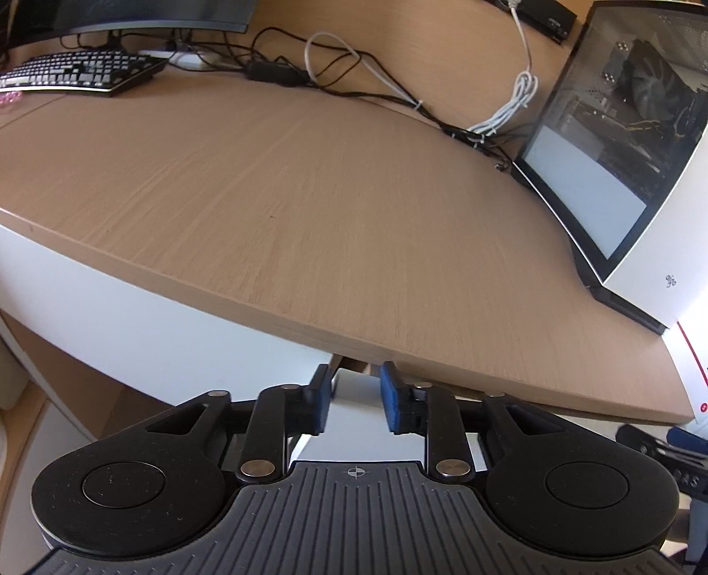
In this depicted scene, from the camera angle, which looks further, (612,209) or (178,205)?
(612,209)

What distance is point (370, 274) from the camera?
0.662ft

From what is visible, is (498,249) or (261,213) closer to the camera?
(261,213)

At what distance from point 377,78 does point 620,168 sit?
472 millimetres

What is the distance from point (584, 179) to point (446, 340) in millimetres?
365

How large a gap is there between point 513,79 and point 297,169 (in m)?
0.529

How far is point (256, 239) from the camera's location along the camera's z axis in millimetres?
189

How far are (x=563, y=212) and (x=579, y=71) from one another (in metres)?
0.283

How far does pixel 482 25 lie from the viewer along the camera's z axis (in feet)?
1.425

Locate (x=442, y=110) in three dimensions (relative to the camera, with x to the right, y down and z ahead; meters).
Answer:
(0.172, -0.370, 0.578)

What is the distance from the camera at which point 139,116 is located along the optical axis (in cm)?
26.6

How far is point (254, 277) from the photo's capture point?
16.8 centimetres

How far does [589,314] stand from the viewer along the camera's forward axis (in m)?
0.278

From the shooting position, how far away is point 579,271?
0.340 m

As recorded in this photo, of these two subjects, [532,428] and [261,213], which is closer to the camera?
[532,428]

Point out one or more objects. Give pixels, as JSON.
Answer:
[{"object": "keyboard", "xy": [80, 73]}]

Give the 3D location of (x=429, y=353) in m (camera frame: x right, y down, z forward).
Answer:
(0.039, 0.032, 0.173)

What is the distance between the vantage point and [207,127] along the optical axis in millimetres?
284
